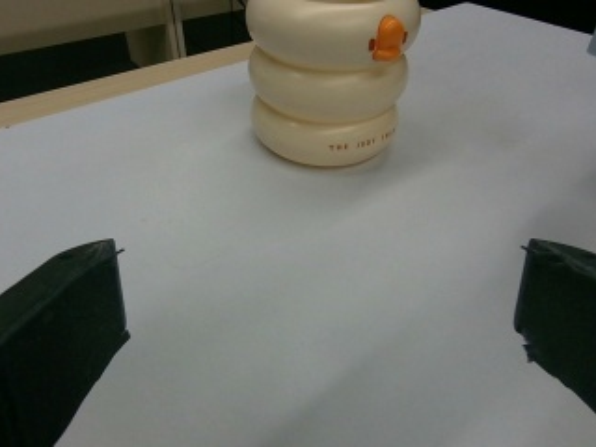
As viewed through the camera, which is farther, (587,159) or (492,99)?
(492,99)

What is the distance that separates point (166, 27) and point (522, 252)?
5.687ft

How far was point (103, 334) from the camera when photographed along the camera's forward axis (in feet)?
0.251

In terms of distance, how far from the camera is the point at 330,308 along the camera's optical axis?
0.642ft

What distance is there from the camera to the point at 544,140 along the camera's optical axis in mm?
310

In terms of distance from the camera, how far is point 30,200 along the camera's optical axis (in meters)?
0.246

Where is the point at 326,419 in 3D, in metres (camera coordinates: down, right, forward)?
(0.077, 0.011, 0.158)

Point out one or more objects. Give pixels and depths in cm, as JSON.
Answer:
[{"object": "orange beak", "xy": [390, 34], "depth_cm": 21.2}, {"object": "cup", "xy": [330, 84], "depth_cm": 23.4}]

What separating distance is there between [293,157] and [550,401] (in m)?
0.188

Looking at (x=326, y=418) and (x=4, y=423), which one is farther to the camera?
(x=326, y=418)

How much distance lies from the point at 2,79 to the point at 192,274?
2.061m

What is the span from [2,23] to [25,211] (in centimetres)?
146.0

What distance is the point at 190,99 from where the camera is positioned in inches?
13.60

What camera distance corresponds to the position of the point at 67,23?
1.395 m

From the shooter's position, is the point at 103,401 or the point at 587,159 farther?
the point at 587,159

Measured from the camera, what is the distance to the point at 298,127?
10.05 inches

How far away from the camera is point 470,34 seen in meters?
0.471

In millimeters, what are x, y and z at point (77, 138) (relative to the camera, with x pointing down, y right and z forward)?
(-64, -166, 297)
